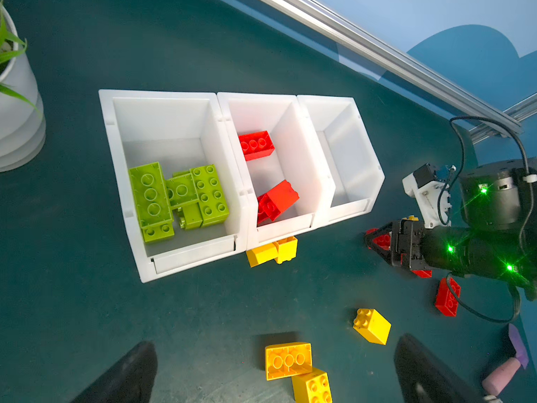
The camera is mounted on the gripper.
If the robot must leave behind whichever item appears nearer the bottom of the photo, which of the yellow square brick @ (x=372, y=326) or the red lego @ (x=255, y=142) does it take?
the red lego
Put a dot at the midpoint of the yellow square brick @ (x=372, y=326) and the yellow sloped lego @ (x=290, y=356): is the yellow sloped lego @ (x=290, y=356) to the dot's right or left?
left
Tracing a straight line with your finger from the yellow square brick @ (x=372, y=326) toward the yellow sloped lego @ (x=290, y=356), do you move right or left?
left
